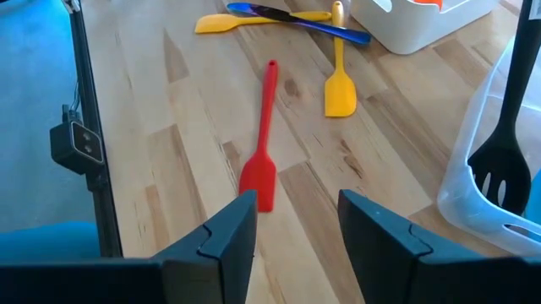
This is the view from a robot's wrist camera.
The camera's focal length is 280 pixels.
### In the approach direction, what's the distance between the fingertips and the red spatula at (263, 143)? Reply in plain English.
The approach depth from the fingertips to the red spatula at (263, 143) is about 8.3 inches.

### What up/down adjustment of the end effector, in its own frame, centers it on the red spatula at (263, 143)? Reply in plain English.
The TCP, moving up or down in the gripper's own frame to center on the red spatula at (263, 143), needs to go 1.9 inches down.

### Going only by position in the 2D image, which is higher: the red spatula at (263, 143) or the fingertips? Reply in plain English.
In the 2D image, the red spatula at (263, 143) appears higher than the fingertips.

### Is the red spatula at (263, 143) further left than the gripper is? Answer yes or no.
yes

